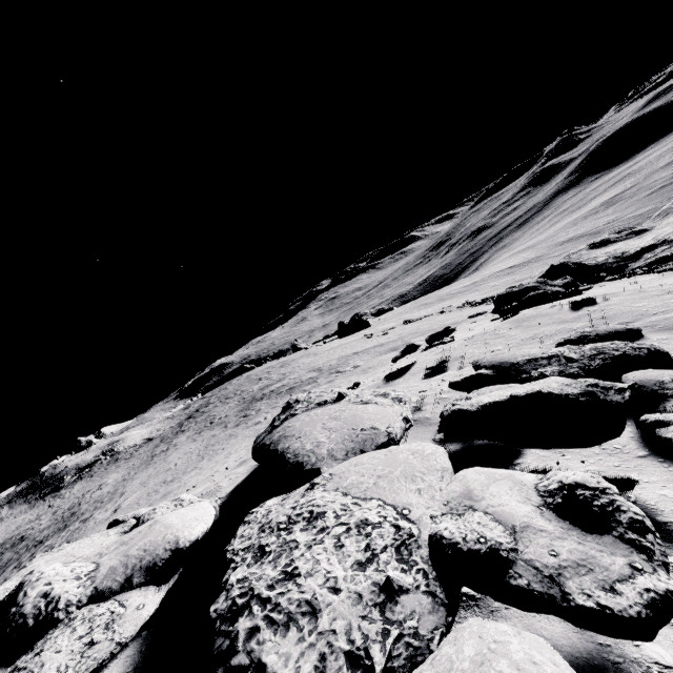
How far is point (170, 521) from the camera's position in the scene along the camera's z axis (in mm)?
2439

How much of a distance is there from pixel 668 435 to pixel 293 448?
2.68m

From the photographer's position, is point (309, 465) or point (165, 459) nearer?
point (309, 465)

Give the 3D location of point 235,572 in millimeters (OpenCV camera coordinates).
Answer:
(-481, 1120, 1597)

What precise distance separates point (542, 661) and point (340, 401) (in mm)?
3186

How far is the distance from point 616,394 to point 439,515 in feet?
6.46

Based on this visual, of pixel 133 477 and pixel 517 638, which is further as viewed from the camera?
pixel 133 477

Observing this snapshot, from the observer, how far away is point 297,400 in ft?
15.9

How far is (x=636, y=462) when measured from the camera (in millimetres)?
2613

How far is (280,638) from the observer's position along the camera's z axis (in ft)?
3.73

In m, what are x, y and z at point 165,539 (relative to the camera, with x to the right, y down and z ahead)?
(-1.14, 1.35, 2.24)

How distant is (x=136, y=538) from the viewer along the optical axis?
2.40 metres

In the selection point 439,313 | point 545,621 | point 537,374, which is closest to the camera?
point 545,621

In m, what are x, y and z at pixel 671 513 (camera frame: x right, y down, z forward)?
(2.03, 1.07, 2.04)

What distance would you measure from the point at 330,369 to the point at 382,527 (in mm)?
21563

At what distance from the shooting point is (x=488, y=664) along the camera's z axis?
104 cm

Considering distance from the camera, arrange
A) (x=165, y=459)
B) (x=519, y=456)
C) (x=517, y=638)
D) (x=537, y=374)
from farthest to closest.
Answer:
(x=165, y=459), (x=537, y=374), (x=519, y=456), (x=517, y=638)

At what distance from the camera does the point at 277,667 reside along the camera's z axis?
106 cm

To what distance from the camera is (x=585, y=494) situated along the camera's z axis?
5.19 feet

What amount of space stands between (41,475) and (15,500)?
4906 mm

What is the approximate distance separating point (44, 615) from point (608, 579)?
279 cm

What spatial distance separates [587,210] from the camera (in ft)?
229

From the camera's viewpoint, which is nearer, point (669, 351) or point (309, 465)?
point (309, 465)
